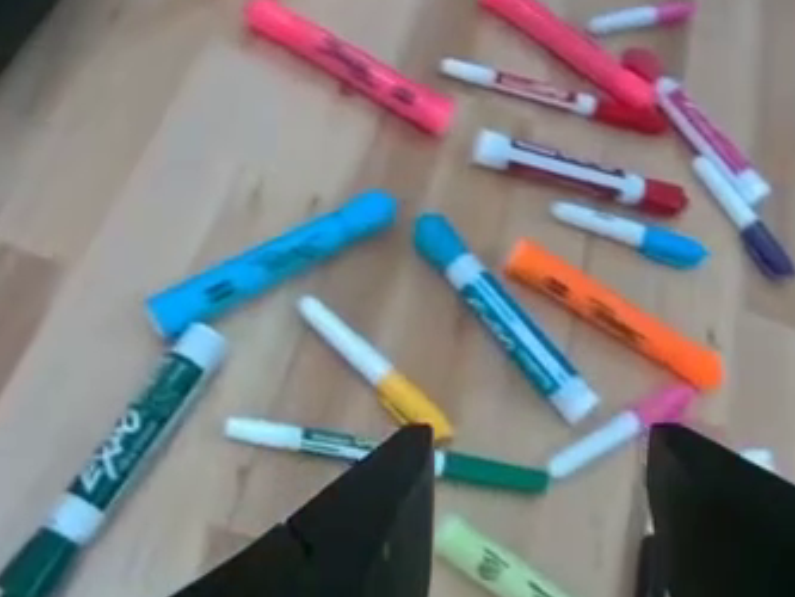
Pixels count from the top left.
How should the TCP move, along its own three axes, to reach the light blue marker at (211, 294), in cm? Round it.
12 centimeters left, 4 centimeters down, 21 centimeters forward.
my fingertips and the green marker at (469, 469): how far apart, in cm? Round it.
About 22 centimeters.
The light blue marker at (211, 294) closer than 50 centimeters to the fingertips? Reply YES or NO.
YES.
